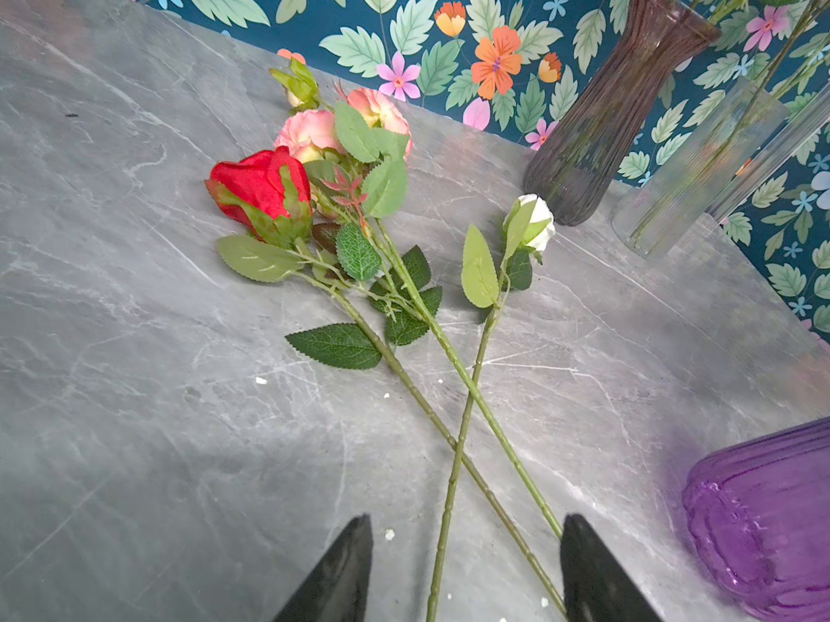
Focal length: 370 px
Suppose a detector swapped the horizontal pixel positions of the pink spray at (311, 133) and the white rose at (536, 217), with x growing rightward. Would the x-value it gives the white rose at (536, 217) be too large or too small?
Too small.
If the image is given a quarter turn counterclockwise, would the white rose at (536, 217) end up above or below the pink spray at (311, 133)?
Above.
